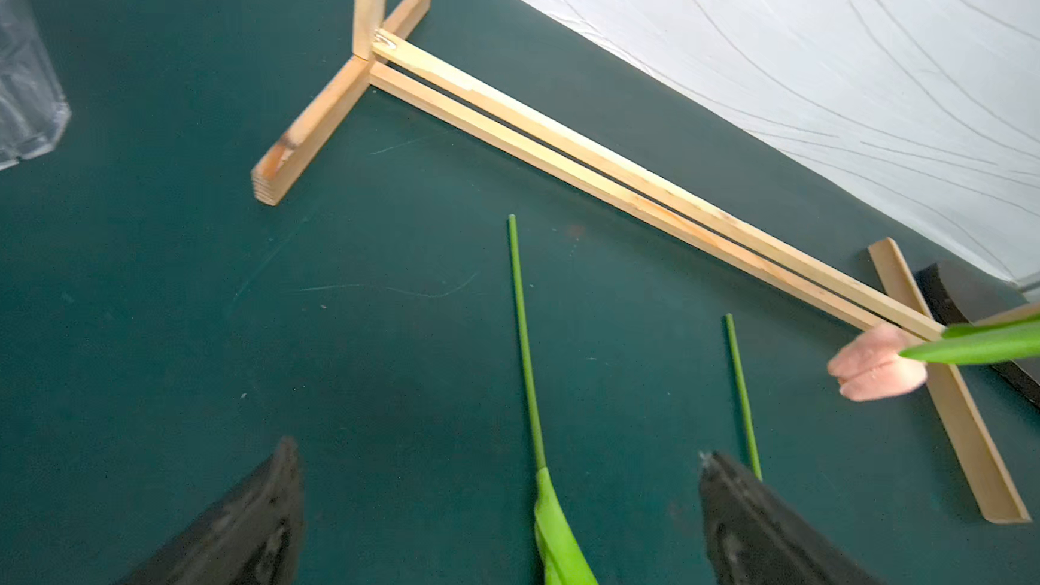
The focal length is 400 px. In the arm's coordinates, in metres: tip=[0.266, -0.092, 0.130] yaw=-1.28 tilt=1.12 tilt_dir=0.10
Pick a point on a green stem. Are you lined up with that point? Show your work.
Green stem: pixel (516, 261)
Spot straight below the gripper: (409, 512)
Gap right in the picture ≈ 0.055 m
Gap up in the picture ≈ 0.141 m
Picture right, in the arm's axes = (cos(yaw), sin(yaw)) = (cos(-1.28), sin(-1.28)) = (0.287, -0.958)
Picture up, in the arm's axes = (-sin(yaw), cos(yaw)) = (0.958, 0.287)
Move = gap right × picture right + gap up × picture up = 0.055 × (0.287, -0.958) + 0.141 × (0.958, 0.287) = (0.151, -0.012) m
Target = tip + move = (0.266, -0.092) + (0.151, -0.012) = (0.417, -0.104) m
Distance to move = √(0.151² + (-0.012)²) = 0.151 m
Lined up (within 0.02 m)? 0.151 ≥ 0.02, so no
